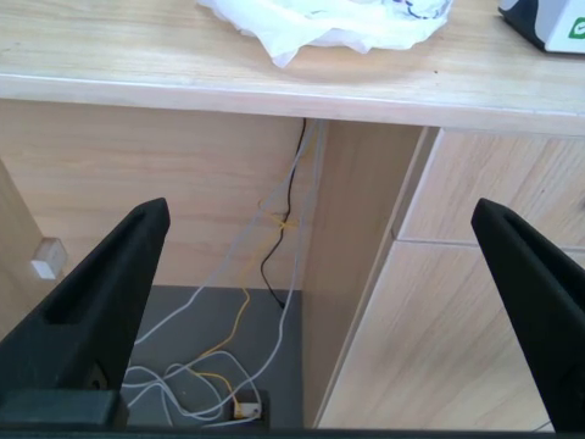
Prompt: the depth at the point at (44, 399)?
Response: 6.4 cm.

Prompt: the depth at the point at (547, 214)?
Response: 41.6 cm.

Prompt: the depth at the point at (211, 87)?
Response: 31.3 cm.

Prompt: the depth at the point at (256, 385)?
Response: 105.5 cm.

Prompt: the depth at the point at (33, 155)?
Response: 89.1 cm.

